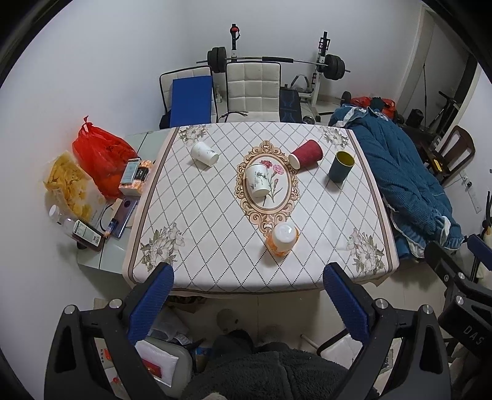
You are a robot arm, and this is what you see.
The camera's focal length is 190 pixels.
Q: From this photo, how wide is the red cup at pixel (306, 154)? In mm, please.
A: Around 90 millimetres, I'd say.
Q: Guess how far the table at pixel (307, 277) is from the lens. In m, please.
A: It's roughly 0.491 metres from the lens.
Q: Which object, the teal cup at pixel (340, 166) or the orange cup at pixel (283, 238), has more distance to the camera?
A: The teal cup is further away.
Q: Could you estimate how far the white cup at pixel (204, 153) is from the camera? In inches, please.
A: 25.7 inches from the camera.
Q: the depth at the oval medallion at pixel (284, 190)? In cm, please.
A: I'd estimate 63.5 centimetres.
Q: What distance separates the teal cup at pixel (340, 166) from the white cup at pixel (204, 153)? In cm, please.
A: They're about 48.1 centimetres apart.
